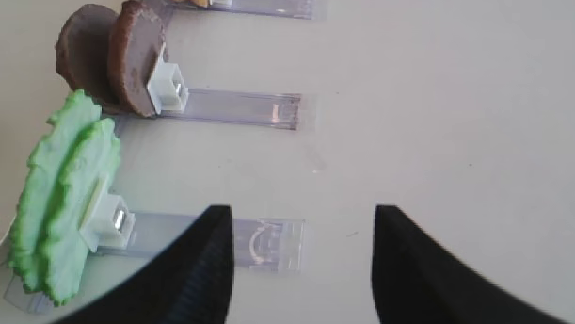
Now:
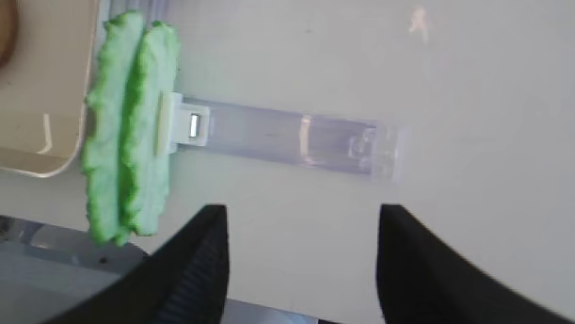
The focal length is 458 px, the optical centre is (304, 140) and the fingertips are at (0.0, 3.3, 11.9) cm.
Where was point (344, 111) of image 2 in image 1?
[255, 214]
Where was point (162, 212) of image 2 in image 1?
[74, 294]
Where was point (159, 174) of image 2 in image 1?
[77, 258]
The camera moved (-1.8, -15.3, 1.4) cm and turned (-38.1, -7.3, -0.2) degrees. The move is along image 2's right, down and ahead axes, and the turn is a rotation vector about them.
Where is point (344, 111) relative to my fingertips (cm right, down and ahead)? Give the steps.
In image 1: (255, 214)
Lens distortion: small
With the camera's turn undone = (255, 214) rotated by (38.1, 7.3, 0.2) degrees = (314, -113)
Shift in y = -113 - 111 = -224 px
Pixels from centre = -113 - 140 = -253 px
Depth = (focal length * move down - pixels from centre * move ahead) / shift = (458 * (-15.3) - (-253) * 1.4) / (-224) = (-7007.4 - (-354.2)) / (-224) = -6653.2 / (-224) = 29.7 cm
Right of the camera = (x - centre x) * depth / focal length = (344 - 304) * 29.7 / 458 = 2.6 cm
Down from the camera = (y - centre y) * depth / focal length = (111 - 140) * 29.7 / 458 = -1.9 cm
From the fingertips = (right, down, depth) - fingertips = (2.6, -1.9, 29.7) - (0.0, 3.3, 11.9) = (2.6, -5.2, 17.8) cm
Between the fingers? no
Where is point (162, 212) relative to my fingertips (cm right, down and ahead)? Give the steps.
In image 1: (74, 294)
Lens distortion: small
With the camera's turn undone = (74, 294) rotated by (38.1, 7.3, 0.2) degrees = (143, -23)
Shift in y = -23 - 212 = -235 px
Pixels from centre = -23 - 140 = -163 px
Depth = (focal length * move down - pixels from centre * move ahead) / shift = (458 * (-15.3) - (-163) * 1.4) / (-235) = (-7007.4 - (-228.2)) / (-235) = -6779.2 / (-235) = 28.8 cm
Right of the camera = (x - centre x) * depth / focal length = (162 - 304) * 28.8 / 458 = -8.9 cm
Down from the camera = (y - centre y) * depth / focal length = (212 - 140) * 28.8 / 458 = 4.5 cm
From the fingertips = (right, down, depth) - fingertips = (-8.9, 4.5, 28.8) - (0.0, 3.3, 11.9) = (-8.9, 1.2, 16.9) cm
Between the fingers? no
